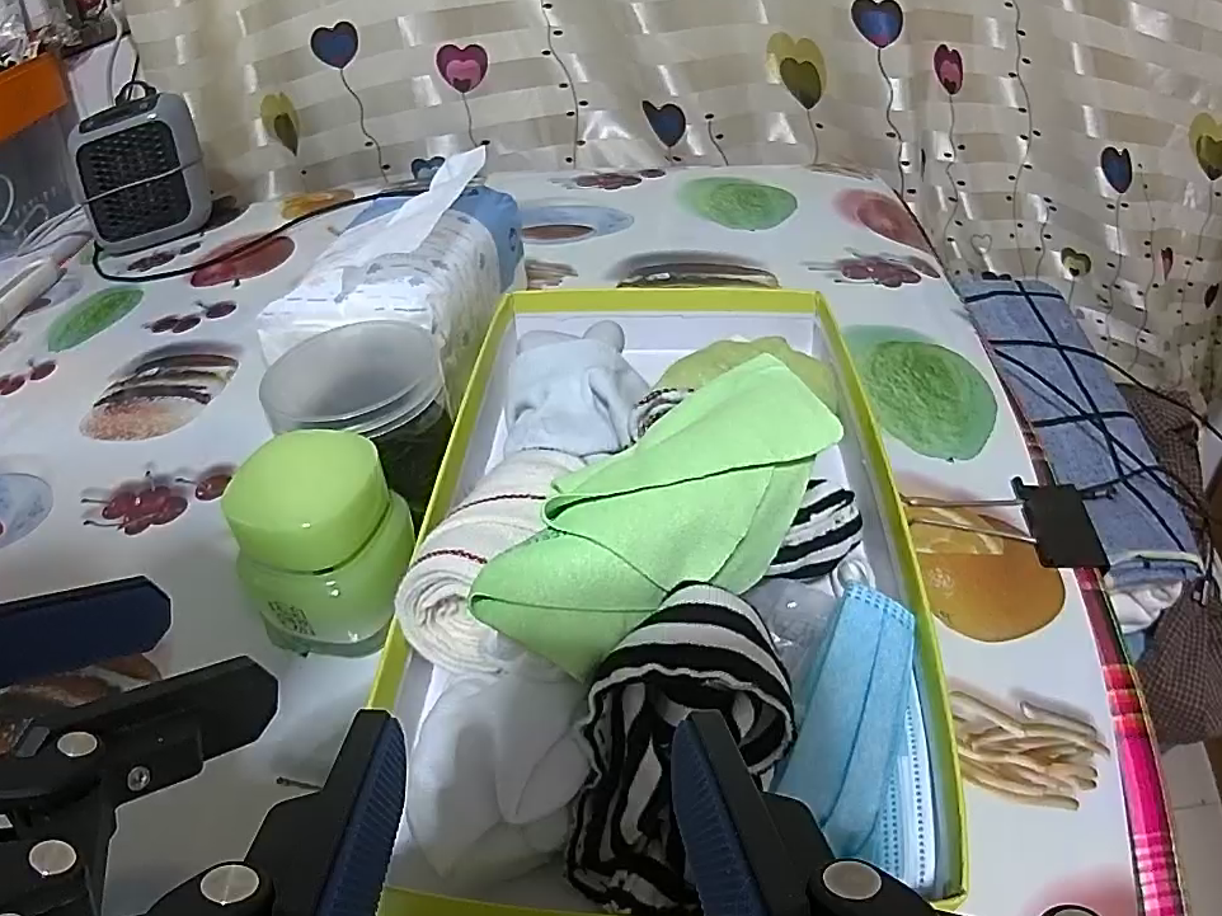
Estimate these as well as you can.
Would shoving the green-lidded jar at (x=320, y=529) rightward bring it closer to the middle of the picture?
yes
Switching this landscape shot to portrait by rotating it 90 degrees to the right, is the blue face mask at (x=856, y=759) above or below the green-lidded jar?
below
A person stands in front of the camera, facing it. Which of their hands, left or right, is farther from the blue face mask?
right
